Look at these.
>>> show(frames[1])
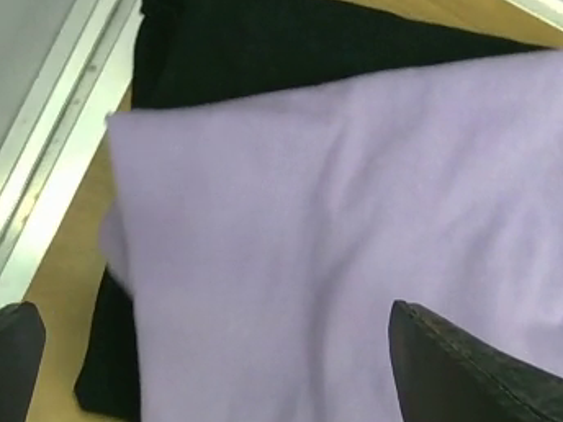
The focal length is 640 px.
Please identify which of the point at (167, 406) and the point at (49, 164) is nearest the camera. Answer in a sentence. When the point at (167, 406) and the point at (49, 164) are compared by distance to the camera, the closer is the point at (167, 406).
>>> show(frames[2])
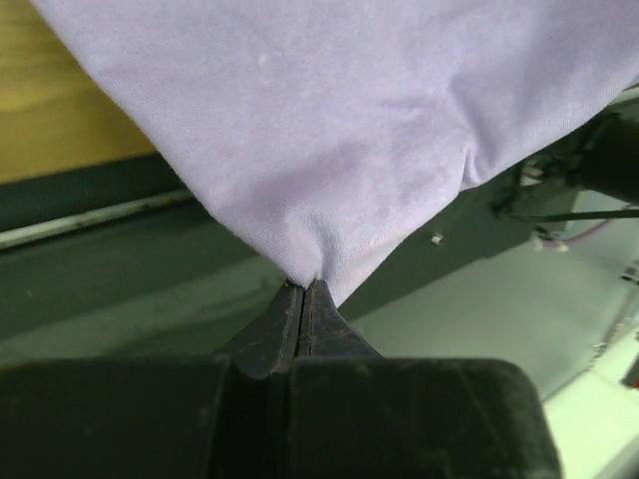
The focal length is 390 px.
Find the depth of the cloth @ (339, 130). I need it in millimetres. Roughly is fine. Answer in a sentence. The cloth @ (339, 130) appears at a camera distance of 170 mm.
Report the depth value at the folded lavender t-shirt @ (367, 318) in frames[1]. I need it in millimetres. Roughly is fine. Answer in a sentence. The picture puts the folded lavender t-shirt @ (367, 318) in frames[1] at a depth of 297 mm.
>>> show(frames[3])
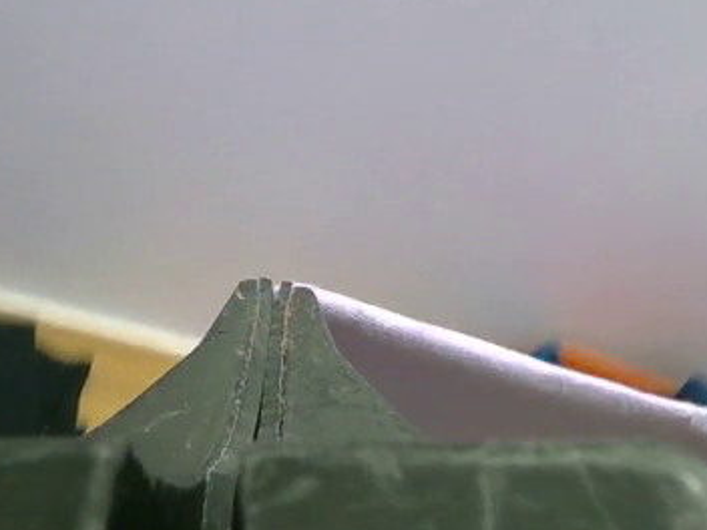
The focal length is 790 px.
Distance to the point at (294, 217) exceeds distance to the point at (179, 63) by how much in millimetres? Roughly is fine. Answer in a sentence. The point at (294, 217) sits deeper in the scene than the point at (179, 63), by 125 mm.
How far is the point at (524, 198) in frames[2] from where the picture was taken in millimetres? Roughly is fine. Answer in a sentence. Looking through the camera, the point at (524, 198) in frames[2] is about 324 mm away.
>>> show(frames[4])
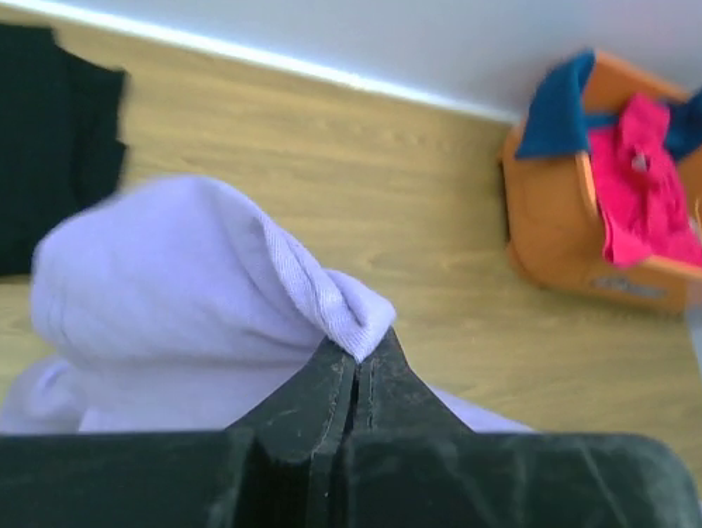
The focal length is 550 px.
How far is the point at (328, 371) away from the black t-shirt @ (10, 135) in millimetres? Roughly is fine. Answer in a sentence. A straight line from the point at (328, 371) to the black t-shirt @ (10, 135) would be 479 mm long.
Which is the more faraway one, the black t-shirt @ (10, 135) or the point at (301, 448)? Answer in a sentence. Of the two, the black t-shirt @ (10, 135) and the point at (301, 448), the farther is the black t-shirt @ (10, 135).
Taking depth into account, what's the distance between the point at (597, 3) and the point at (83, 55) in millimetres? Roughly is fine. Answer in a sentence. The point at (597, 3) and the point at (83, 55) are 559 mm apart.
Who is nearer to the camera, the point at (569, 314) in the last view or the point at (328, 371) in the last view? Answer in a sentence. In the comparison between the point at (569, 314) in the last view and the point at (328, 371) in the last view, the closer to the camera is the point at (328, 371) in the last view.
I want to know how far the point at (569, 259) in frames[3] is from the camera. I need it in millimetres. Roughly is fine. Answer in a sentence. Looking through the camera, the point at (569, 259) in frames[3] is about 903 mm away.
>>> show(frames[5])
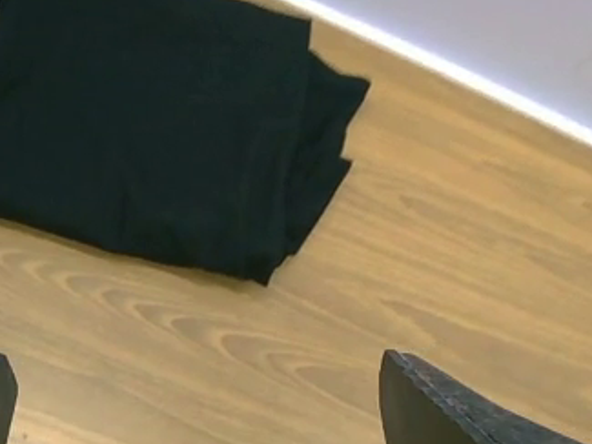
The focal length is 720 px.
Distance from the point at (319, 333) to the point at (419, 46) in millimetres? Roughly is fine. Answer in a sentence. The straight-line distance between the point at (419, 46) and the point at (319, 333) is 291 mm.
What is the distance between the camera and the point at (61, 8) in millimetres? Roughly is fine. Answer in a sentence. In camera coordinates, the point at (61, 8) has a depth of 518 mm.
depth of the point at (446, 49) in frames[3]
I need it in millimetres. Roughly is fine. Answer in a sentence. The point at (446, 49) in frames[3] has a depth from the camera of 717 mm.
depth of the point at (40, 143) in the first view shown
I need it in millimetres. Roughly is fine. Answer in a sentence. In camera coordinates, the point at (40, 143) in the first view shown has a depth of 336 mm.
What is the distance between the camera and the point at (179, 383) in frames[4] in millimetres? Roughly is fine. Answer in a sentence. Relative to the camera, the point at (179, 383) in frames[4] sits at a depth of 201 mm.
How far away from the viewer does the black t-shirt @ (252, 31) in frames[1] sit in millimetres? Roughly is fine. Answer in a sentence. Along the camera's viewing axis, the black t-shirt @ (252, 31) in frames[1] is 326 mm out.
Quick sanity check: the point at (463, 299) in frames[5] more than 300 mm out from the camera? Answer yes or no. Yes
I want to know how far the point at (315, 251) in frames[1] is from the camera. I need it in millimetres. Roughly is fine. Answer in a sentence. From where the picture was taken, the point at (315, 251) in frames[1] is about 298 mm away.
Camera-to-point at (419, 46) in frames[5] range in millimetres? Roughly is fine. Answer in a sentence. The distance between the lens and the point at (419, 46) in frames[5] is 659 mm.
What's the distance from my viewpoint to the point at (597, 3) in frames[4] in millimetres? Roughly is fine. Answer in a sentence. The scene depth at the point at (597, 3) in frames[4] is 617 mm.
